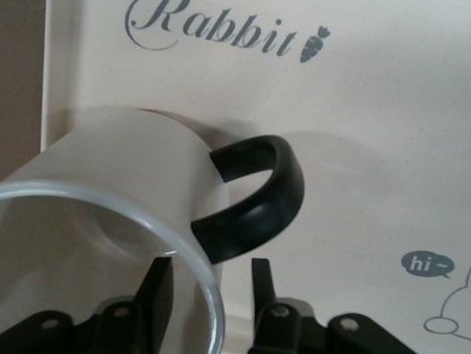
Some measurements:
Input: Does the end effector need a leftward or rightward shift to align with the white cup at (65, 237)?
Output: left
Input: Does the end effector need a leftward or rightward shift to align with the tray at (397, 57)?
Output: right
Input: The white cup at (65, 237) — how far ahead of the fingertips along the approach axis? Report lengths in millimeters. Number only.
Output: 20
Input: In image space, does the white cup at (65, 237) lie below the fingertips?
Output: no
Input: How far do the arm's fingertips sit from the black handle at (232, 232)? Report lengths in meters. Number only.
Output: 0.063
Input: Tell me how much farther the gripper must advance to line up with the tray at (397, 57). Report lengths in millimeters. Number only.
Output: 13
